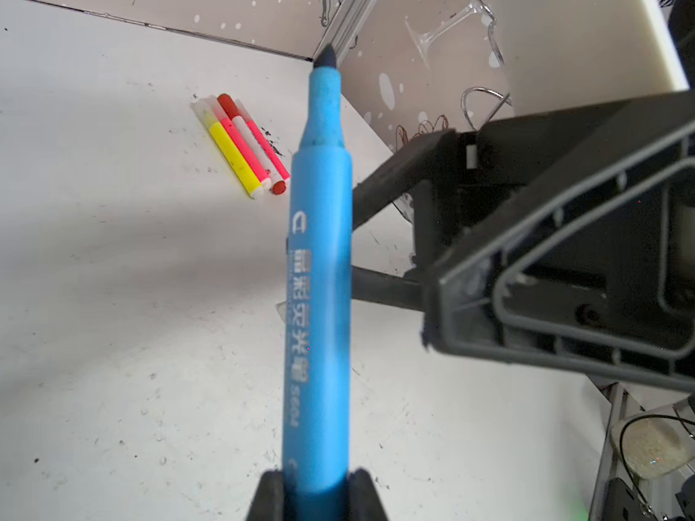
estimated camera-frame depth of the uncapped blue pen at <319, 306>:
3.6 in
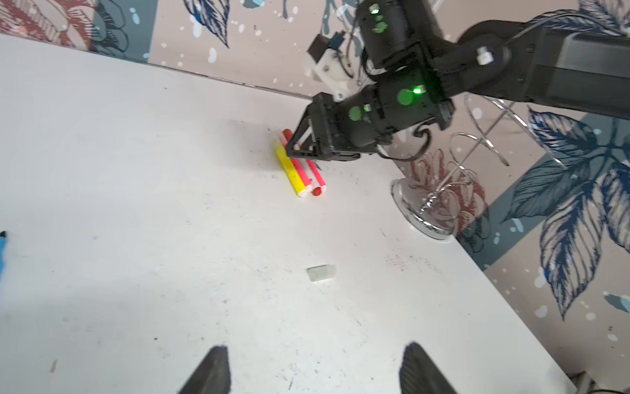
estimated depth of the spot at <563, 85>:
10.0 in
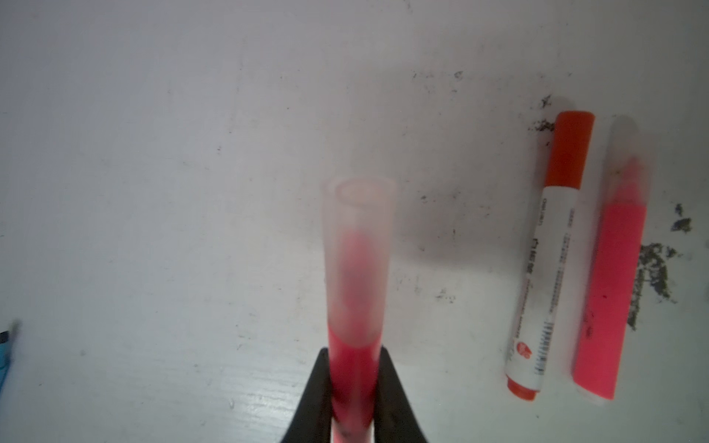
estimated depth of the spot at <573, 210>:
5.0 in
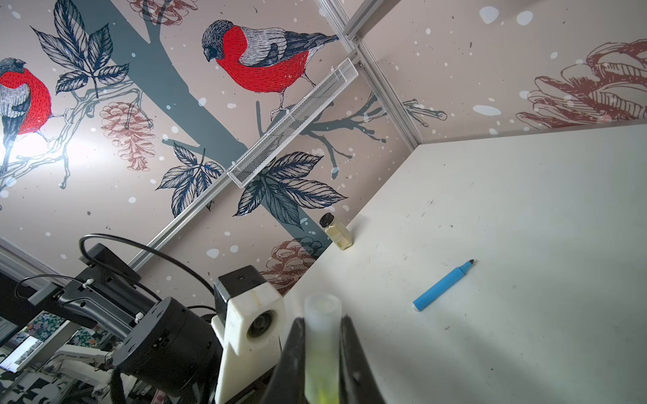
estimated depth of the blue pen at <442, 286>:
14.7 in
